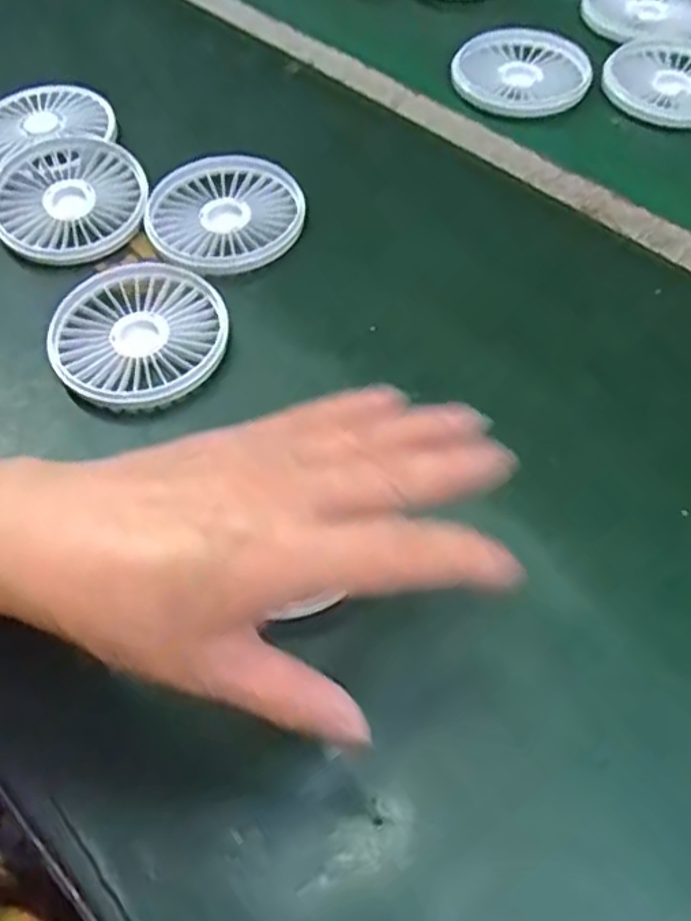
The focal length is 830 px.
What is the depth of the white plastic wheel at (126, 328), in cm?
42.2
